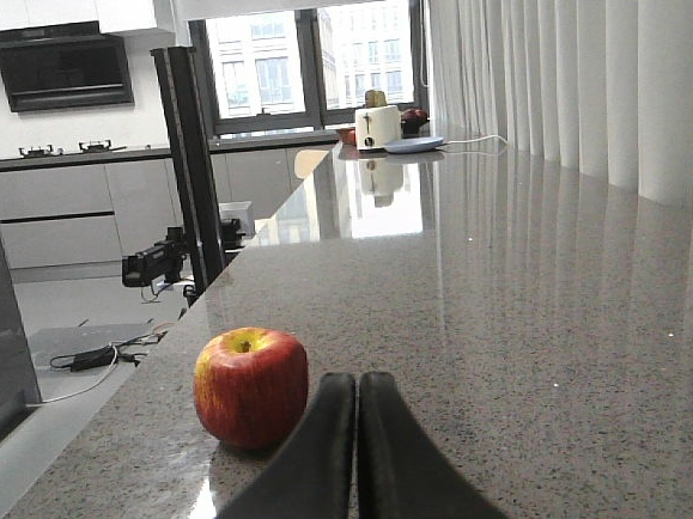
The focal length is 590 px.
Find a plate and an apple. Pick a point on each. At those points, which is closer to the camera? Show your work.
Plate: at (413, 144), depth ≈ 214.7 cm
Apple: at (253, 385), depth ≈ 34.1 cm
Comparison: 34.1 < 214.7
Closer: apple
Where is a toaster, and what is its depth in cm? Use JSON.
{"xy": [378, 124], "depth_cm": 226.3}
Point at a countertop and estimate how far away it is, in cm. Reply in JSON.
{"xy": [514, 358], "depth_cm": 45.9}
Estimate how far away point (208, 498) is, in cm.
32.6
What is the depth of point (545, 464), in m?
0.326
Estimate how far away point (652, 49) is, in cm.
89.4
